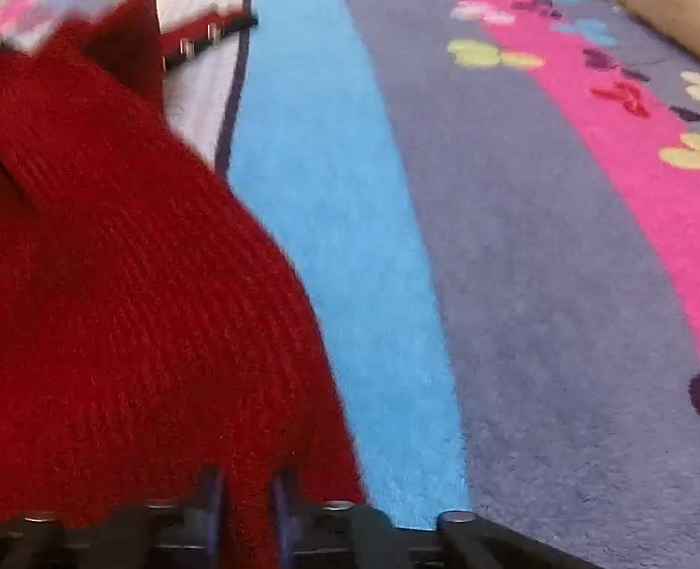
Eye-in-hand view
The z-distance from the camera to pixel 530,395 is 8 inches.
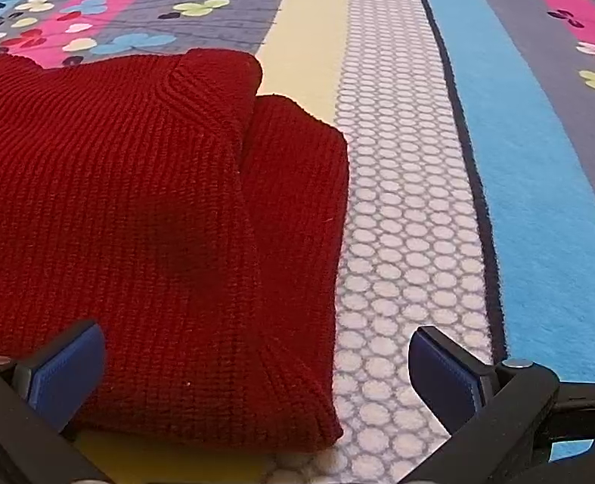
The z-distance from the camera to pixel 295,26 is 25 inches.
